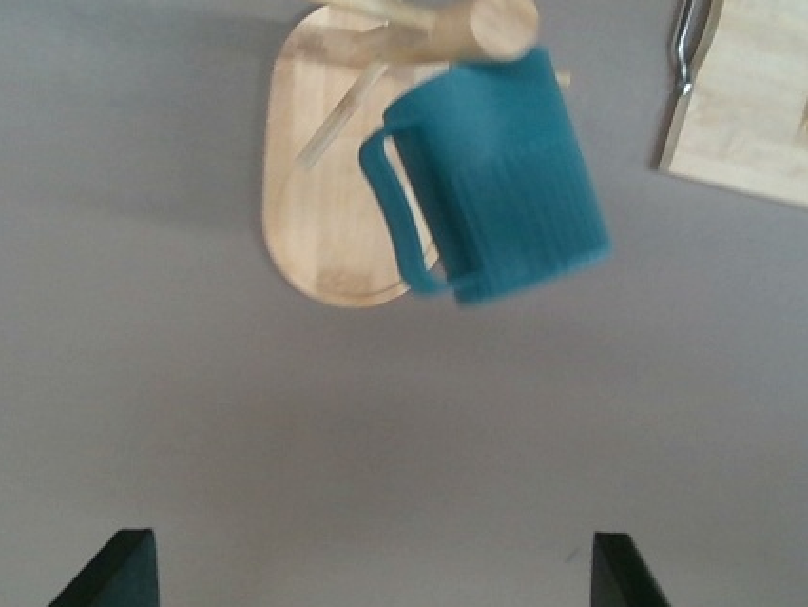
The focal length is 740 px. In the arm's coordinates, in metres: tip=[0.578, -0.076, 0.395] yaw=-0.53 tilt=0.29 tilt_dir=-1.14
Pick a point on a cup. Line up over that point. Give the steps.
Cup: pixel (500, 176)
Where the gripper would land: (273, 254)
Error right in the picture ≈ 0.083 m
Error up in the picture ≈ 0.073 m
Picture right, in the arm's axes = (cos(yaw), sin(yaw)) = (cos(-0.53), sin(-0.53)) = (0.863, -0.506)
Picture up, in the arm's axes = (-sin(yaw), cos(yaw)) = (0.506, 0.863)
Move = error right · picture right + error up · picture up = 0.083 · (0.863, -0.506) + 0.073 · (0.506, 0.863) = (0.109, 0.021) m
Goal = tip + move = (0.578, -0.076) + (0.109, 0.021) = (0.687, -0.055) m
Distance to move = √(0.109² + 0.021²) = 0.111 m
Lined up to begin with (within 0.02 m)? 0.111 ≥ 0.02, so no
